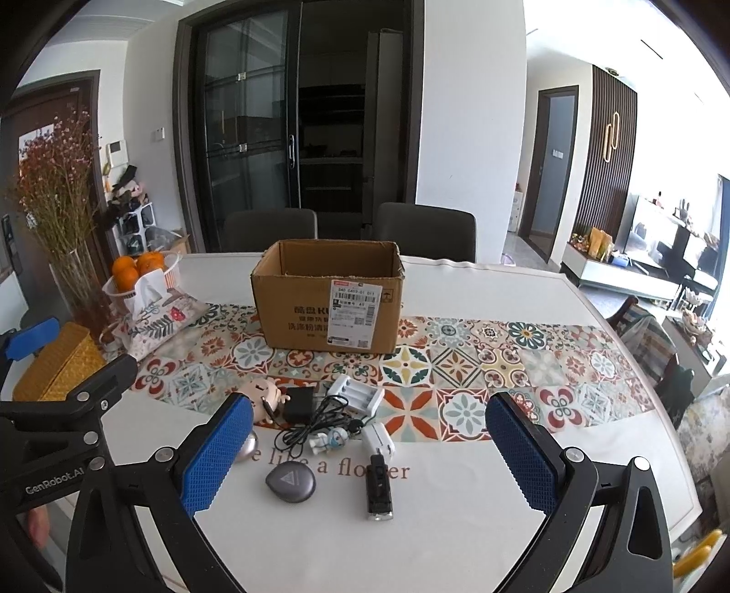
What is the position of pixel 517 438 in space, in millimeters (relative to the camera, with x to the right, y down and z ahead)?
(51, 43, 80)

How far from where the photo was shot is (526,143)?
2669mm

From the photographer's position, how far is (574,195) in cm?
206.7

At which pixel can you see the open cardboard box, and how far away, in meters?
[326, 304], 0.434 meters

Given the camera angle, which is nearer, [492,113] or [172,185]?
[492,113]

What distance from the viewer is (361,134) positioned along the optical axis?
9.743ft

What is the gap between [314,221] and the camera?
2.823 feet

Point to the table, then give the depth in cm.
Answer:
[456, 538], 23.9 cm

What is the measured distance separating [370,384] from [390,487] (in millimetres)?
183

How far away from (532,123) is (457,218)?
3.098 m

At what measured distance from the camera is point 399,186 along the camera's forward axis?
5.392 ft

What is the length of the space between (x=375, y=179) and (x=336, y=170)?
1.791 meters

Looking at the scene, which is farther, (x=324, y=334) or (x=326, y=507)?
(x=324, y=334)

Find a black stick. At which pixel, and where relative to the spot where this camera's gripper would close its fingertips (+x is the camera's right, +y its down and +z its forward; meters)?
[380, 486], offset (0.011, 0.155, 0.142)

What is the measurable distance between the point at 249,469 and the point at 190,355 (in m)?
0.279

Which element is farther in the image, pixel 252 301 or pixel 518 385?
pixel 252 301

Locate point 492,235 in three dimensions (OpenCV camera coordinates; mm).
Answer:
(771, -496, 1600)

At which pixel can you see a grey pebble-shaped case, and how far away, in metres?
(291, 481), 0.275 metres

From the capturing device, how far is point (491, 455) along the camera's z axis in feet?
1.083

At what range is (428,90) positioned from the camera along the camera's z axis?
1.116 metres

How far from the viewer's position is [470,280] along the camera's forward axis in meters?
0.730
